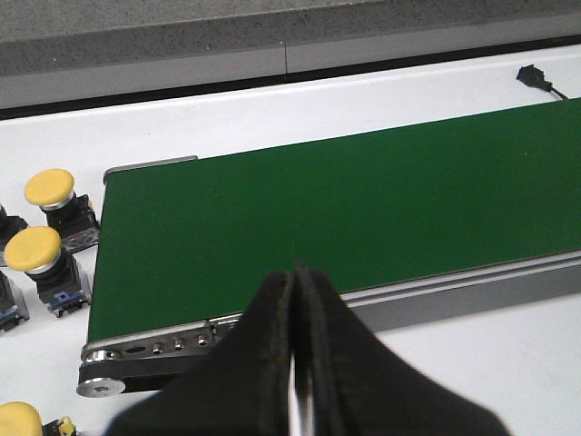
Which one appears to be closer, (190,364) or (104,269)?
(190,364)

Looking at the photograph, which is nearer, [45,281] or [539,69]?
[45,281]

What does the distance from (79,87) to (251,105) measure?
0.203m

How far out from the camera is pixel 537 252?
0.311m

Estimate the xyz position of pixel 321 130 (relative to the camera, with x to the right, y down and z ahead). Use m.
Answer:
(0.035, -0.077, 0.507)

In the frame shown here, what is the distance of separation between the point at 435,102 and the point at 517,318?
27.4cm

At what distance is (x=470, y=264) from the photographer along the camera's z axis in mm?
306

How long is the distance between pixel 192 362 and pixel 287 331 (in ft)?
0.678

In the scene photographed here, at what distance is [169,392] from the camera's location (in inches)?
2.51

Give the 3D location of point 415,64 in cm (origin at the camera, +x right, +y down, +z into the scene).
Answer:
(16.1, -17.2, 58.0)

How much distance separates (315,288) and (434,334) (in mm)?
280

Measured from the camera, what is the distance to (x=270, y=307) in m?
0.094

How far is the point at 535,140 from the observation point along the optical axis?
381 millimetres

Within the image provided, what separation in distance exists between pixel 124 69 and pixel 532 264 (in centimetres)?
45.9

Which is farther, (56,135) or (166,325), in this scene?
(56,135)

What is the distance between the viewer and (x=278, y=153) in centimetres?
38.4

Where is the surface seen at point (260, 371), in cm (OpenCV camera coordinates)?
(-0.5, 2.7, 7.0)

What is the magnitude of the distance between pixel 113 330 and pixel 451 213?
250 mm

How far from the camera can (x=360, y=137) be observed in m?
0.392

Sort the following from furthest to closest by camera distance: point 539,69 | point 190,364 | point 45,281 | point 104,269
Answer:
point 539,69
point 45,281
point 104,269
point 190,364

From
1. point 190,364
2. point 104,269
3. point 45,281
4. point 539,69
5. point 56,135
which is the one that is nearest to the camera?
point 190,364

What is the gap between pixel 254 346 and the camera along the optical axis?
78 mm

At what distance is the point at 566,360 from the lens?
330 millimetres
